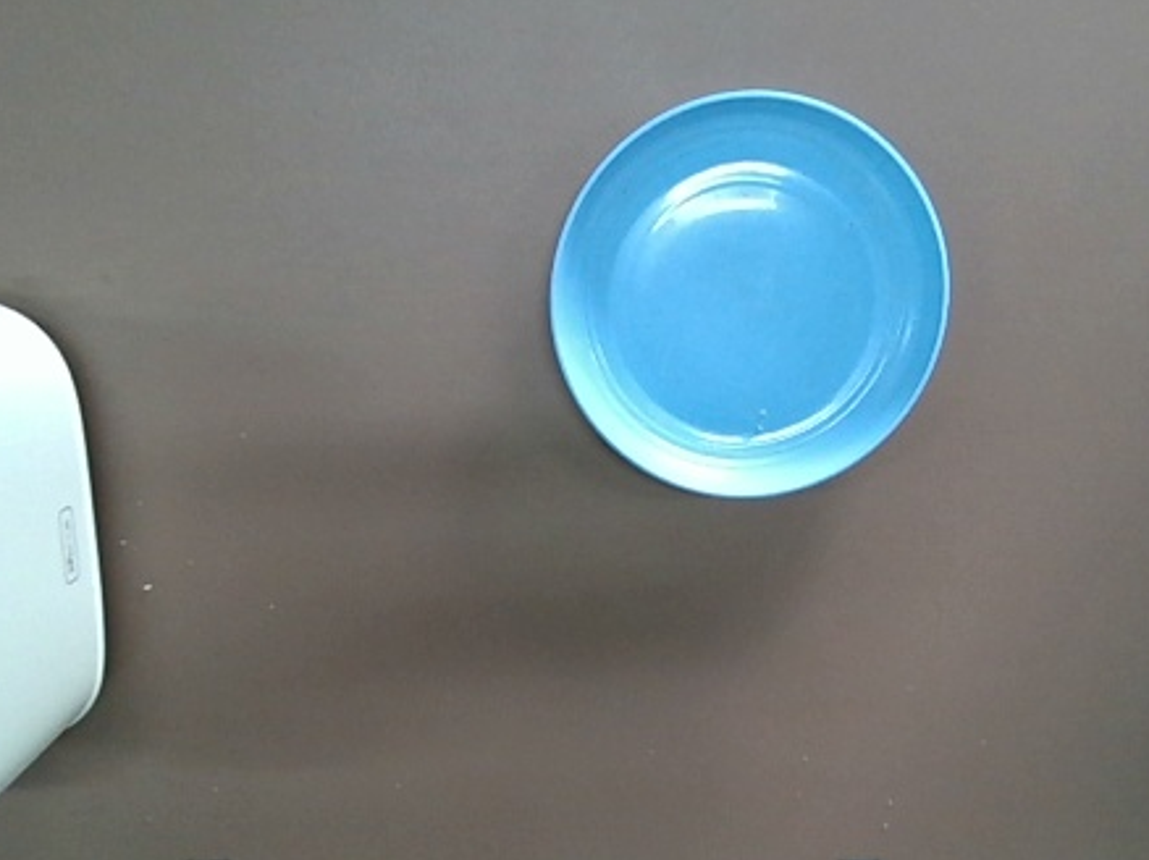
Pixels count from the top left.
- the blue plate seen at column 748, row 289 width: 19.6 centimetres
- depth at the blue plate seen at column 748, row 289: 51.8 centimetres
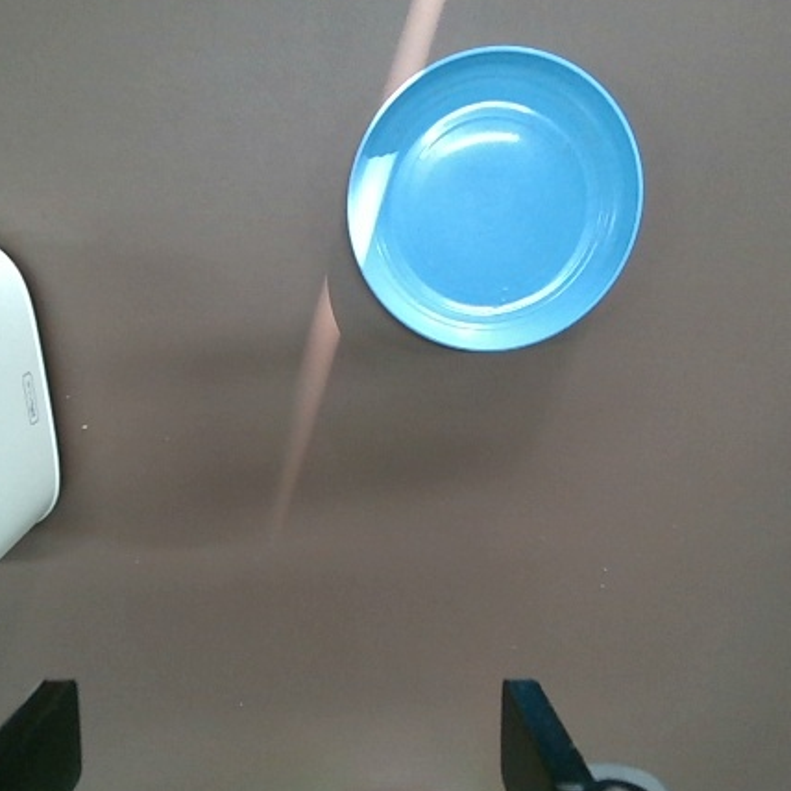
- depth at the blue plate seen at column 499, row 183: 49.5 centimetres
